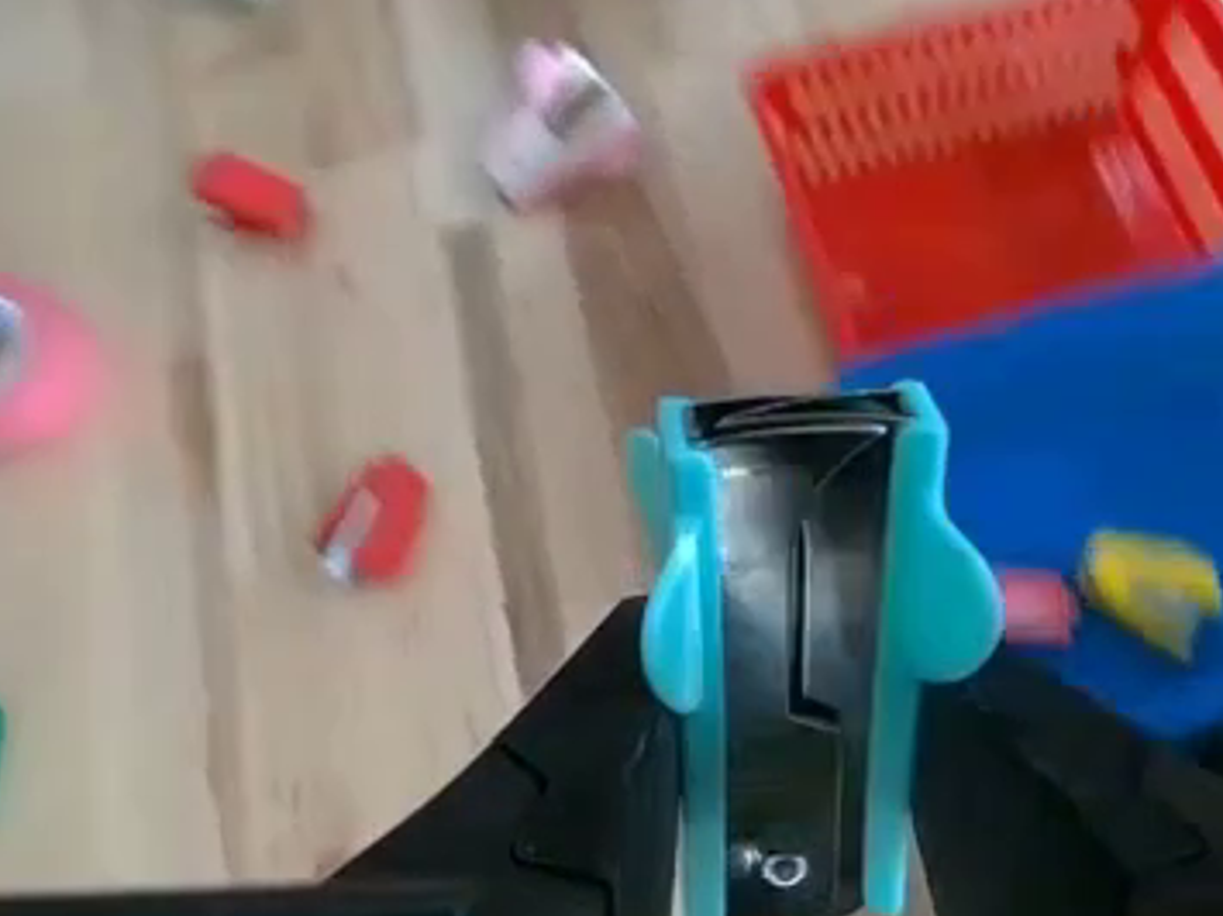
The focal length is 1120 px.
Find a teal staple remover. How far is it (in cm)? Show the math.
Position in the image: (825, 604)
Edge pixels: (804, 397), (843, 915)
Size in pixels = √((843 − 804)² + (915 − 397)²) = 519 px
Physical size ≈ 4.8 cm
Depth = focal length × physical size / size in pixels = 1120 × 4.8 / 519 = 10.4 cm
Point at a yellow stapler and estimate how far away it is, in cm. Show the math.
Position in the image: (1145, 573)
Edge pixels: (1089, 540), (1206, 618)
Size in pixels = √((1206 − 1089)² + (618 − 540)²) = 141 px
Physical size ≈ 3.9 cm
Depth = focal length × physical size / size in pixels = 1120 × 3.9 / 141 = 31.0 cm
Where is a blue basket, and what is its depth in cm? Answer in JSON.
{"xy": [1200, 411], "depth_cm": 35.3}
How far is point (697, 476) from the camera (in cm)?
9.2
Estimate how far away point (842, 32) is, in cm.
42.6
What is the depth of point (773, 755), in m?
0.098
